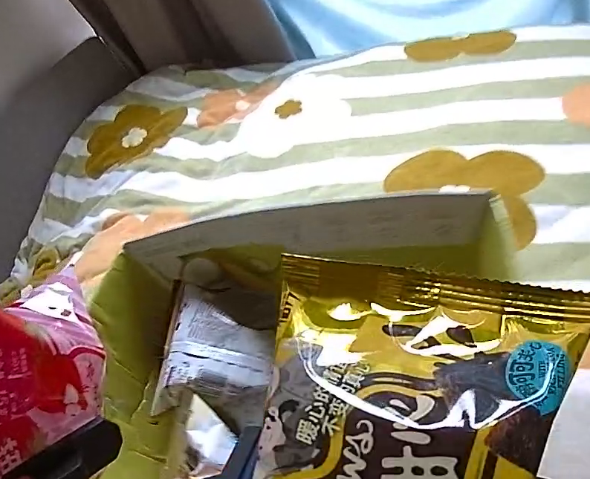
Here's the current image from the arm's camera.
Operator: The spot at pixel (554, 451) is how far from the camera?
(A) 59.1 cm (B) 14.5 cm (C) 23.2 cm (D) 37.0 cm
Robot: (C) 23.2 cm
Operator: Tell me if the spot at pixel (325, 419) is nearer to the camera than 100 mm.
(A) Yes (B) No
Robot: (A) Yes
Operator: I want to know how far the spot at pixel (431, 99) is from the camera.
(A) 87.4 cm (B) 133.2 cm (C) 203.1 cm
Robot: (A) 87.4 cm
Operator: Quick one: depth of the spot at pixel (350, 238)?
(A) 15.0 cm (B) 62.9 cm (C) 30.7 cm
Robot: (C) 30.7 cm
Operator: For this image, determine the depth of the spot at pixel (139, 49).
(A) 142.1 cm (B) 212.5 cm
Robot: (A) 142.1 cm
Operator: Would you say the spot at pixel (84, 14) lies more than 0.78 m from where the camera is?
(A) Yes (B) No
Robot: (A) Yes
